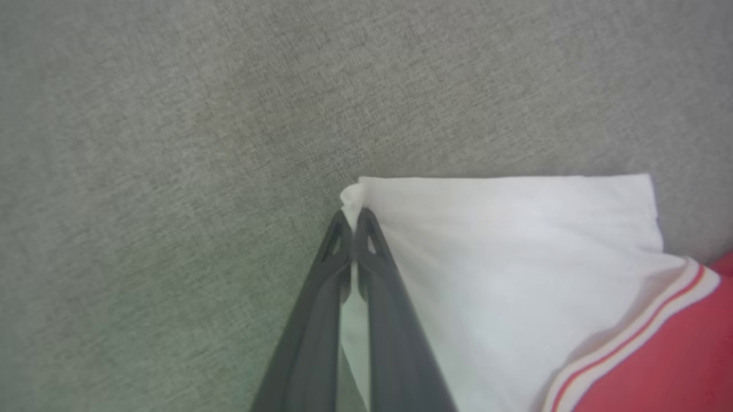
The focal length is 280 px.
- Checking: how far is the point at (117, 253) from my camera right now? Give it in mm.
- Roughly 95 millimeters from the viewpoint.
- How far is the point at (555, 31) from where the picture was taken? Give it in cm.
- I'd say 10.4 centimeters.
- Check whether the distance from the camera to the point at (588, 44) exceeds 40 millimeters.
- yes
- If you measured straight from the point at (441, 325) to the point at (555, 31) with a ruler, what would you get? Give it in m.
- Approximately 0.120 meters.
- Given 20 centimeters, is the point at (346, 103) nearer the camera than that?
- yes
